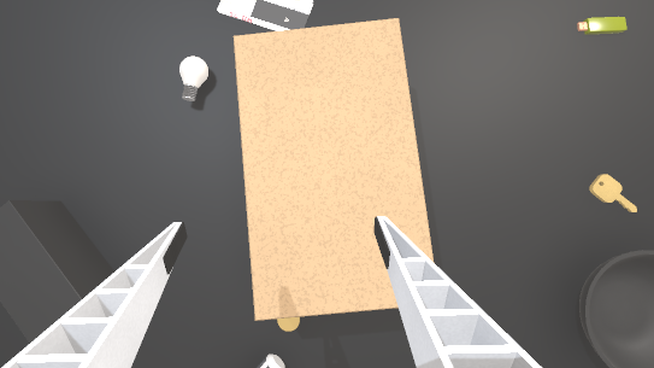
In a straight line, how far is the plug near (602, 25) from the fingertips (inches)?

14.2 in

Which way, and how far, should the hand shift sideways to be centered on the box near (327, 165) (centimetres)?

right by 2.6 cm

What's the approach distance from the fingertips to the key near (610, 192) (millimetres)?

137 mm

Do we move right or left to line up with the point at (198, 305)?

left

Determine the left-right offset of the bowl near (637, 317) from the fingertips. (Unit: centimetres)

right by 28.4 cm

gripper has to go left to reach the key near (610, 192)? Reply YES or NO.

NO

